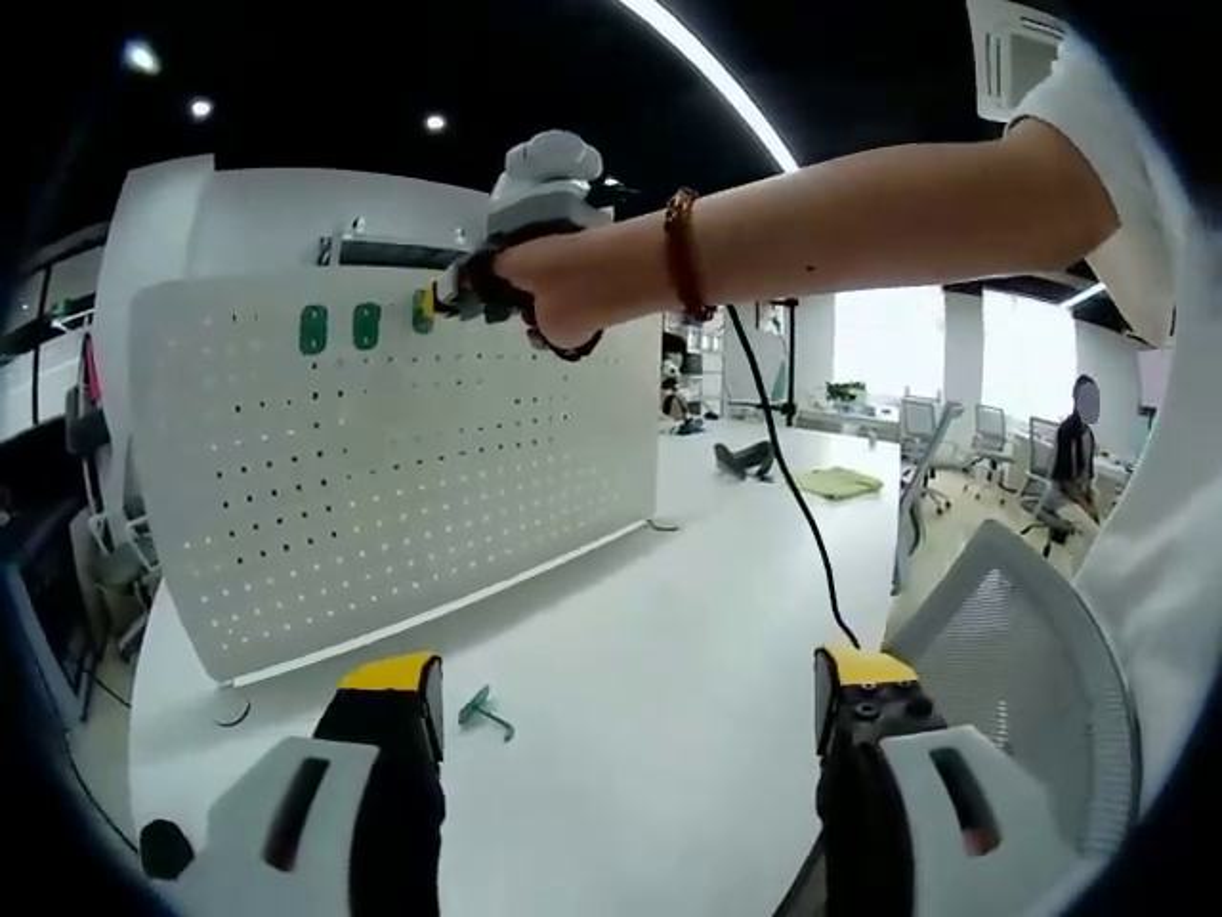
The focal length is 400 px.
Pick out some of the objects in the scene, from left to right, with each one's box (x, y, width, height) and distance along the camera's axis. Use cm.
1. green oval pegboard piece: [298, 304, 30, 51]; 25.6 cm
2. green oval pegboard piece: [353, 302, 29, 50]; 29.6 cm
3. green oval pegboard piece: [412, 287, 23, 47]; 33.5 cm
4. black object: [714, 441, 61, 39]; 103.9 cm
5. green cloth: [796, 466, 86, 35]; 92.8 cm
6. green potted plant: [825, 382, 40, 29]; 361.4 cm
7. gray mesh chair: [899, 397, 52, 117]; 296.6 cm

